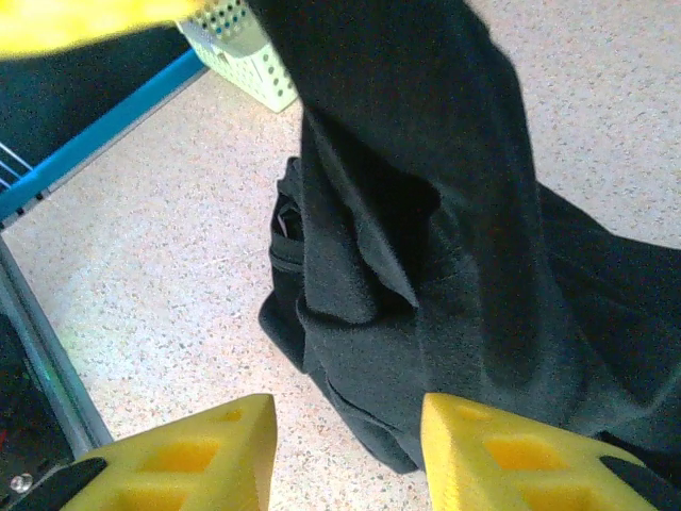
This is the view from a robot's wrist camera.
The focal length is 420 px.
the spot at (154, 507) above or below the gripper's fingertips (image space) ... below
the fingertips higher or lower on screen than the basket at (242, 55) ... lower
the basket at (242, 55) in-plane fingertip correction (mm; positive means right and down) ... (-107, -72)
